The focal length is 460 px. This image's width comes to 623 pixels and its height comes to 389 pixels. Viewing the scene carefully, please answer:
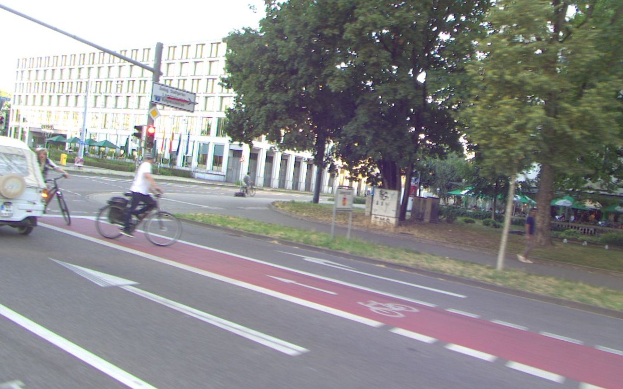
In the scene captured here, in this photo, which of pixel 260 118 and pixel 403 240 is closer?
pixel 403 240

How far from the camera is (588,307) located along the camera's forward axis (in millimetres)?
8557

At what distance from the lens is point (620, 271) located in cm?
1339

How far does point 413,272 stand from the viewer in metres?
10.8

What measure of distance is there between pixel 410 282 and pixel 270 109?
32.8 feet

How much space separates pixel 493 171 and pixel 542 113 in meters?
3.33

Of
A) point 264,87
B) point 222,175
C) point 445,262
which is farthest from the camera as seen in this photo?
point 222,175

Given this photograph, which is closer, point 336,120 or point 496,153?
point 496,153

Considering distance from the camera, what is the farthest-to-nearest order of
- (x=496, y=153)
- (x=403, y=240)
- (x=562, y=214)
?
(x=562, y=214) > (x=403, y=240) > (x=496, y=153)

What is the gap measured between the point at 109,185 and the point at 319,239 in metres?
20.0

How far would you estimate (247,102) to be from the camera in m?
18.5

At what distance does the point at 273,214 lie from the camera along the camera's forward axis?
72.4ft

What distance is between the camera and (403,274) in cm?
1037

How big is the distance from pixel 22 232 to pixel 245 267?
4380 mm

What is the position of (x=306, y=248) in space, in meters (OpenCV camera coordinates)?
(-0.13, 1.44, 12.79)

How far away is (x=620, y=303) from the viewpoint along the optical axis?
9230 millimetres

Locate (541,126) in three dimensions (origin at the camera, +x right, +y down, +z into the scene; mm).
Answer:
(5011, -1423, 9628)

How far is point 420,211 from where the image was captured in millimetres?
25092

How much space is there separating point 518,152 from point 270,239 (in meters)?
7.31

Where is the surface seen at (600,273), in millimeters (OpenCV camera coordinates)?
(8782, 2304, 13212)

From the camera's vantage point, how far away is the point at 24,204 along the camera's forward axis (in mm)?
8800

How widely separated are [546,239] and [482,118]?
29.9 feet

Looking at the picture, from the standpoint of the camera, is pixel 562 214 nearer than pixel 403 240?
No
